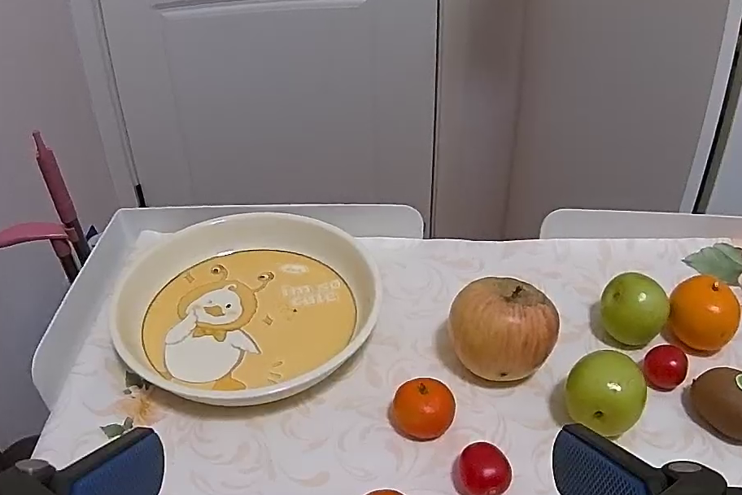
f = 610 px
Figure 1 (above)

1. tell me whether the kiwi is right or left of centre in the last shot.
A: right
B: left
A: right
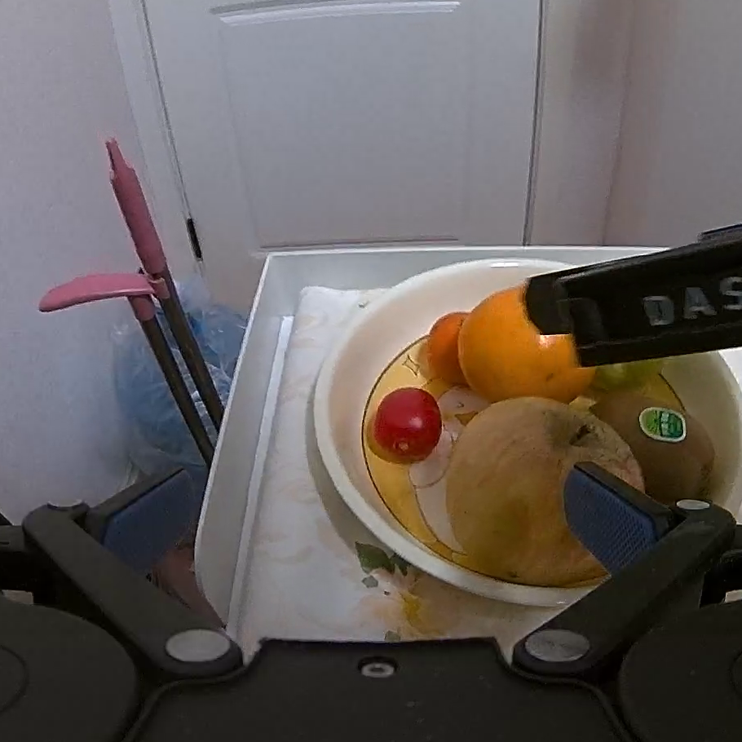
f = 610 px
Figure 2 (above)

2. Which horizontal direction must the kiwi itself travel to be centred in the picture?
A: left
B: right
A: left
